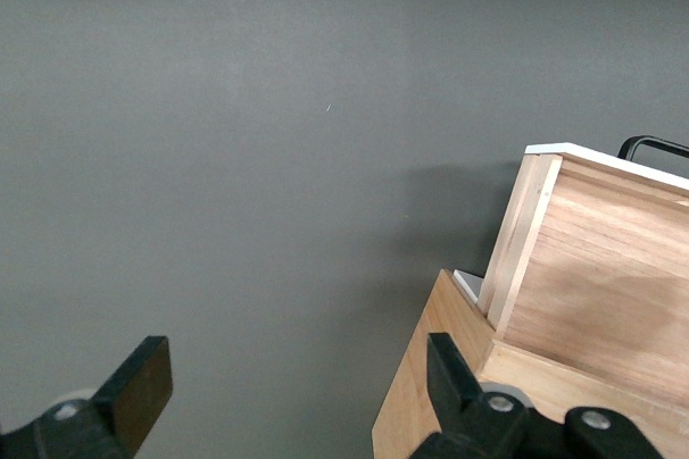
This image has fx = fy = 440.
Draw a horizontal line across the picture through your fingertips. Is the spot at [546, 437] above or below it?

Below

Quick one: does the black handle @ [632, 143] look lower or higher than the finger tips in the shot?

Higher

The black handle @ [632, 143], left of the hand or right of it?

Right

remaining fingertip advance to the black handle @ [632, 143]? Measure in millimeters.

Around 264 mm

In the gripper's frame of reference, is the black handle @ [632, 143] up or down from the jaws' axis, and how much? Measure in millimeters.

Up 91 mm

